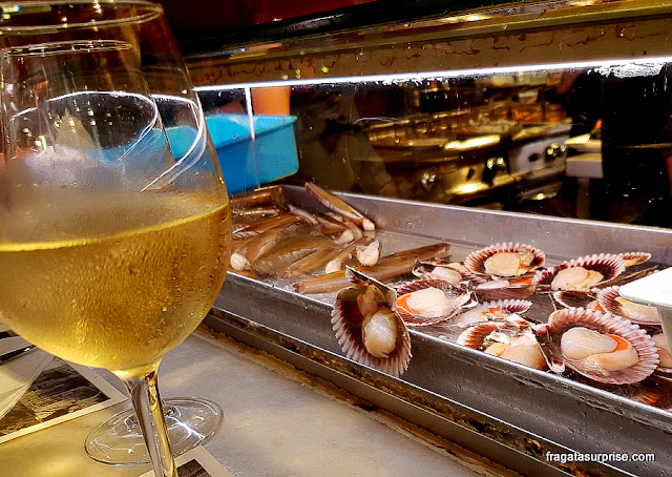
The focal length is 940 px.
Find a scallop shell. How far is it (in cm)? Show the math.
Position in the image: (602, 327)
Edge pixels: (534, 328), (657, 359)
Apparent span = √((657 - 534)² + (359 - 328)²) = 127 px
True span ≈ 7.4 cm
Distance = focal length × true span / apparent span = 940 × 7.4 / 127 = 54.8 cm
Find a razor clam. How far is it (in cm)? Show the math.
Position in the image: (377, 270)
Edge pixels: (295, 289), (448, 247)
Apparent span = √((448 - 295)² + (289 - 247)²) = 159 px
True span ≈ 12.7 cm
Distance = focal length × true span / apparent span = 940 × 12.7 / 159 = 75.1 cm
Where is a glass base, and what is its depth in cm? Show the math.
Position in the image: (130, 436)
Edge pixels: (86, 450), (223, 413)
Apparent span = √((223 - 86)² + (450 - 413)²) = 142 px
True span ≈ 8.3 cm
Distance = focal length × true span / apparent span = 940 × 8.3 / 142 = 54.9 cm
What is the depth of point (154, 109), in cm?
41.3
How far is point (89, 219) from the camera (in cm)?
38.1
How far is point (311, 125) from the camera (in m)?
0.926
